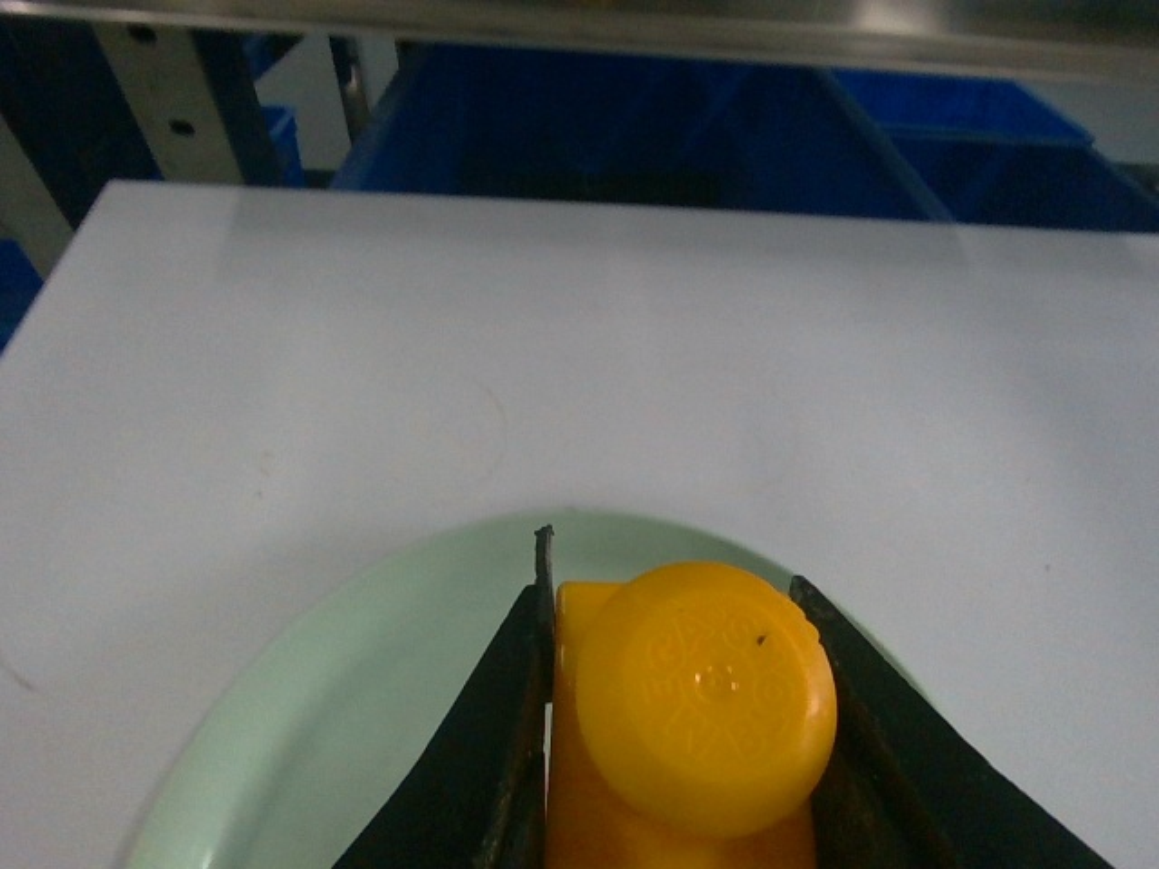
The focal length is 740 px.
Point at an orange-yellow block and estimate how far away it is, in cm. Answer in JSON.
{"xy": [694, 705], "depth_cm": 6.9}
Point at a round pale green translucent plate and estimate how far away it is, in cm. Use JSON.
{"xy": [323, 725], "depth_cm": 17.6}
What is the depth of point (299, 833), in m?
0.163
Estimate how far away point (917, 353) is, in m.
0.274
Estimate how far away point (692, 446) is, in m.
0.240
